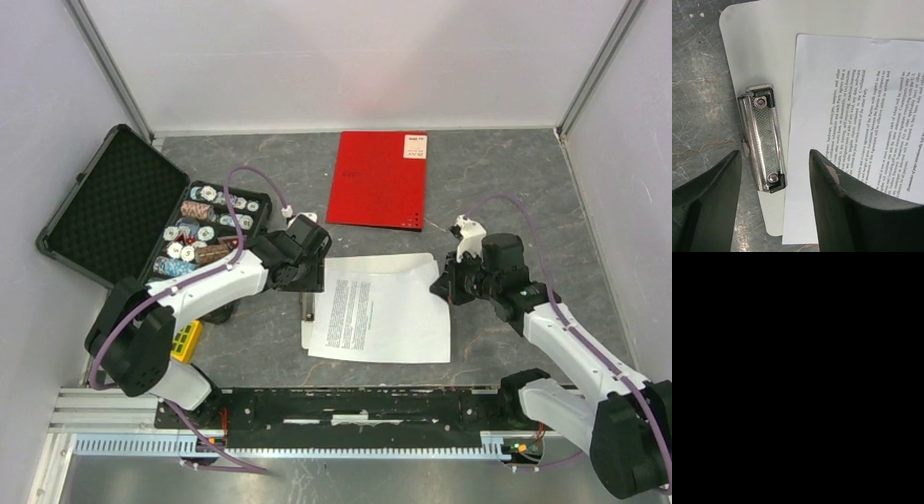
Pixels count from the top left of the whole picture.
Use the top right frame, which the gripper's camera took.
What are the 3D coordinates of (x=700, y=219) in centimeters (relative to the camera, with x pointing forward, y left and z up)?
(6.7, 3.0, -2.9)

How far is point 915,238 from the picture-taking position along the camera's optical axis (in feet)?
0.14

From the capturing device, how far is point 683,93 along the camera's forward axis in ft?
0.55

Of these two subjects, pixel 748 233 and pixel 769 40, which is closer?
pixel 769 40

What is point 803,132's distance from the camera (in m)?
0.20

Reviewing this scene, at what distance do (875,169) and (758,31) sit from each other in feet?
0.55

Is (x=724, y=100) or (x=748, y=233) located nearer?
(x=724, y=100)

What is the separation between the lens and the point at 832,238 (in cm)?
8.8

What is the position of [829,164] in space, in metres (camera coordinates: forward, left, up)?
(0.116, -0.015, -0.019)

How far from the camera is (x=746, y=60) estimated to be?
0.17m

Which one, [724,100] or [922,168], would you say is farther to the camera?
[922,168]

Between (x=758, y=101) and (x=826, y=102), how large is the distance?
0.06 metres

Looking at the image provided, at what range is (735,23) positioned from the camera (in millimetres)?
158

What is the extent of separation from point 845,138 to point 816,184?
0.323 feet

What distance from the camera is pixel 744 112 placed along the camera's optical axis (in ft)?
0.60

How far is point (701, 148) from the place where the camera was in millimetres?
188

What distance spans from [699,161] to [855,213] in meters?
0.17
